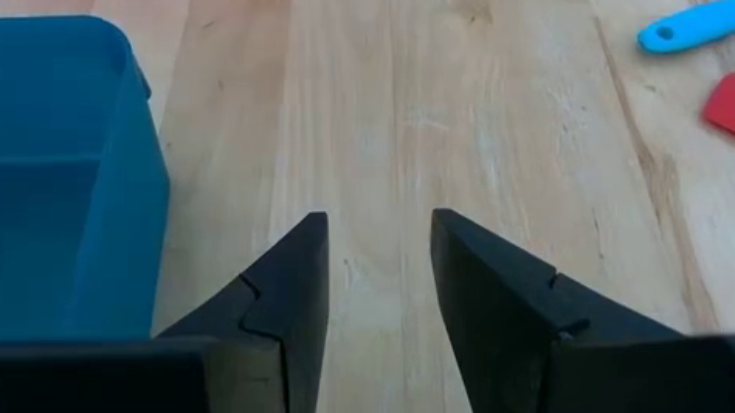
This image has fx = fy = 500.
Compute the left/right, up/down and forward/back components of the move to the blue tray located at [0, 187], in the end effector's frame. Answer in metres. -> left: 0.135m; down: 0.026m; forward: 0.075m
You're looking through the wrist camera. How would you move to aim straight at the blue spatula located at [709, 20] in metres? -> right: 0.156m; up: 0.030m
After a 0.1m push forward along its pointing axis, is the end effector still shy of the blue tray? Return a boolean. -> false
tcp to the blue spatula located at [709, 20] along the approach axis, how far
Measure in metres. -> 0.127m
